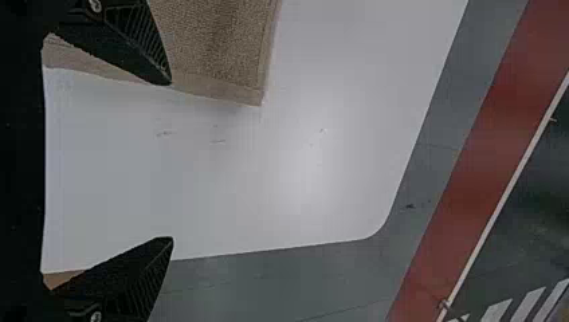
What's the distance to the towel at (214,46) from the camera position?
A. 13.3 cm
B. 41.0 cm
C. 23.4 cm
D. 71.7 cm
C

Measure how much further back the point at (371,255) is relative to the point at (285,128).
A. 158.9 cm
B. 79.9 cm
A

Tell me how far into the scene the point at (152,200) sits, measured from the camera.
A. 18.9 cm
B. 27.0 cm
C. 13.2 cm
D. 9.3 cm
B

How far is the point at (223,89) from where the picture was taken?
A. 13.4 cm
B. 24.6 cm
B

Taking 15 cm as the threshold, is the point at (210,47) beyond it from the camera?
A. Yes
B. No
A

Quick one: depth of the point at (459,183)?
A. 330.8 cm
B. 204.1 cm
B

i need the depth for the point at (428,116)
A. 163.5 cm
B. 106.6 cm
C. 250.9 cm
A

